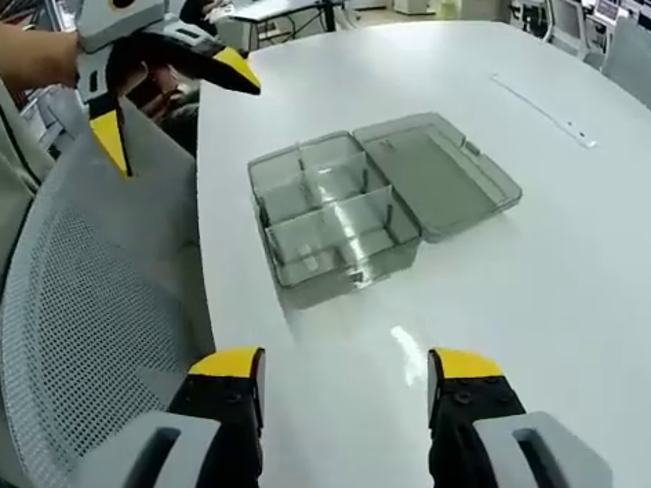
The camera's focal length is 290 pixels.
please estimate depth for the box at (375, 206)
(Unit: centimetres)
25.4
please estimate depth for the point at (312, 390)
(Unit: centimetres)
20.5
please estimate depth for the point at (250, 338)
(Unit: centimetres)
23.6
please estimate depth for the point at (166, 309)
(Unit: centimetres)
25.5
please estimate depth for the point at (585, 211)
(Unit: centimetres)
25.2
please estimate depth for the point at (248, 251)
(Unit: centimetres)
28.9
